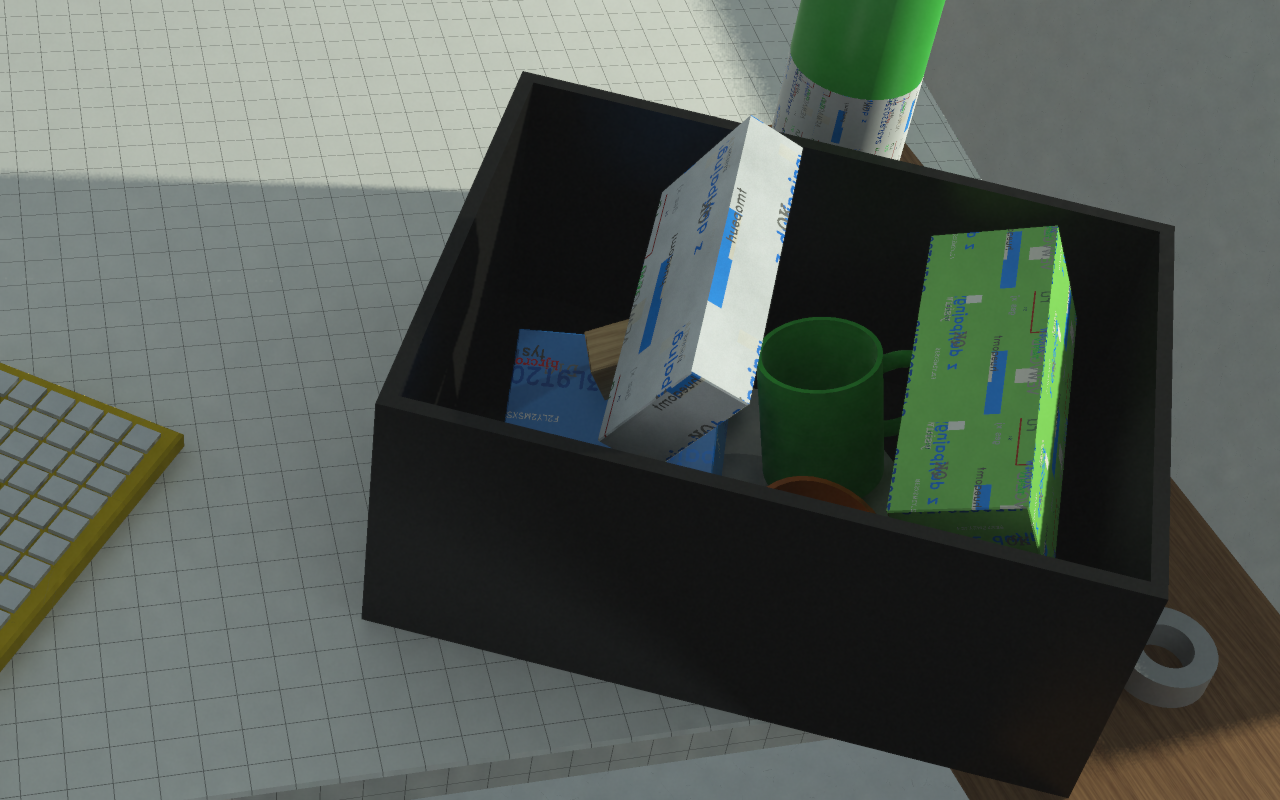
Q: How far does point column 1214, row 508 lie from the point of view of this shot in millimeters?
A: 1871 mm
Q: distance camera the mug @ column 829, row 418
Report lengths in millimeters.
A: 1125 mm
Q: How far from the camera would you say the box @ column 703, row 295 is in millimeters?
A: 1017 mm
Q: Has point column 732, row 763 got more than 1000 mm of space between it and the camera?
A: yes
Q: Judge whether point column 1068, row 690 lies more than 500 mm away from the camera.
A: yes
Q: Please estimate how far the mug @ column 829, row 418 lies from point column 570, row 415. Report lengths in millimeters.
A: 145 mm
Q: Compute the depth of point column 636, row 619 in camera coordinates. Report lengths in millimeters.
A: 1064 mm
